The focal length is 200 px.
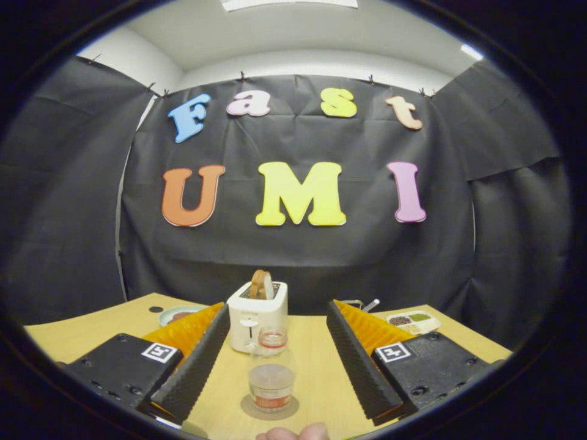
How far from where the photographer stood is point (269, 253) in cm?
71.9

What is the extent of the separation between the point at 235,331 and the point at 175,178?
2.727 ft

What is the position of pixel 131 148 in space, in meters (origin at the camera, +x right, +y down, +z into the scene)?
(-0.987, -0.534, 0.862)

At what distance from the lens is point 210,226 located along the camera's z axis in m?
0.766

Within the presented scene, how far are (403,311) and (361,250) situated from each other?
0.305 metres

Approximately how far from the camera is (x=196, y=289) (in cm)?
71.8

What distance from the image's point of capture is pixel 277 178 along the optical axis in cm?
78.2

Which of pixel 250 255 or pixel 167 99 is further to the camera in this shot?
pixel 167 99

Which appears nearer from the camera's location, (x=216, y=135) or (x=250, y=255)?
(x=250, y=255)

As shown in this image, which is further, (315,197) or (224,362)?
(315,197)

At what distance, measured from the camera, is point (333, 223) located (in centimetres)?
72.6

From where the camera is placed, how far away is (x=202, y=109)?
2.997 feet

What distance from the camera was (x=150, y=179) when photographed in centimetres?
84.2

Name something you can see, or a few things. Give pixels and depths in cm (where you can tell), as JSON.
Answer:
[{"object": "coaster", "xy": [249, 408]}, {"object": "white toaster", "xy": [257, 315], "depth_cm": 35.9}, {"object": "small plate", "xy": [177, 315]}, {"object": "divided tray", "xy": [414, 321], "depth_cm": 44.6}]

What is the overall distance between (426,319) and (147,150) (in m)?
1.564

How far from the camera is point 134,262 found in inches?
30.65

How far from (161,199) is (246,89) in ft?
2.830

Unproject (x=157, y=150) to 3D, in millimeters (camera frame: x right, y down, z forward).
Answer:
(-760, -471, 881)
